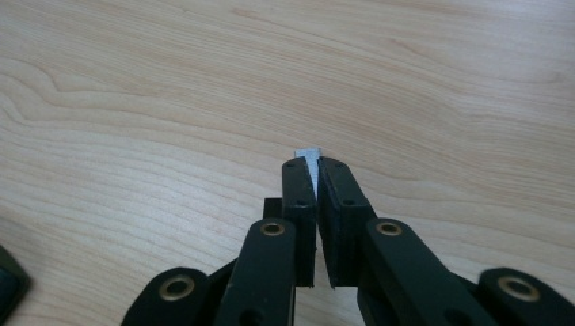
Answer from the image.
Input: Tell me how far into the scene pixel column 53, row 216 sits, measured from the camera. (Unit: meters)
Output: 0.145 meters.
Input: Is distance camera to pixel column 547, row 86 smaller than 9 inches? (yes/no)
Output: Yes.
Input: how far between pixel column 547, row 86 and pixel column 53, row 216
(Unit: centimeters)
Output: 27.5 centimeters.
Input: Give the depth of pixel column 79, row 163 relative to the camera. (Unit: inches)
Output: 6.3 inches.
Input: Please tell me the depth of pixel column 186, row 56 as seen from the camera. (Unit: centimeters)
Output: 19.6 centimeters.
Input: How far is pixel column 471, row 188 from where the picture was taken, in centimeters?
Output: 14.0 centimeters.
